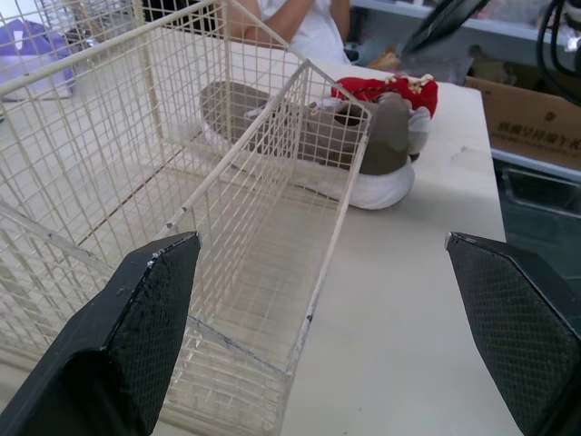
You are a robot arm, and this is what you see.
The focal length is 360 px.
**How do the surface at (355, 172) and the surface at (135, 275) compare, which is closer to the camera? Return JSON.**
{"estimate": "surface at (135, 275)"}

**Give an estimate of the distance between the surface at (248, 99) and the surface at (500, 375). Report lengths in inches. Return JSON.**
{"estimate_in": 14.0}

**For my depth test, please say which of the surface at (486, 172) and the surface at (262, 314) is the farther object. Return JSON.**
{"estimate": "surface at (486, 172)"}

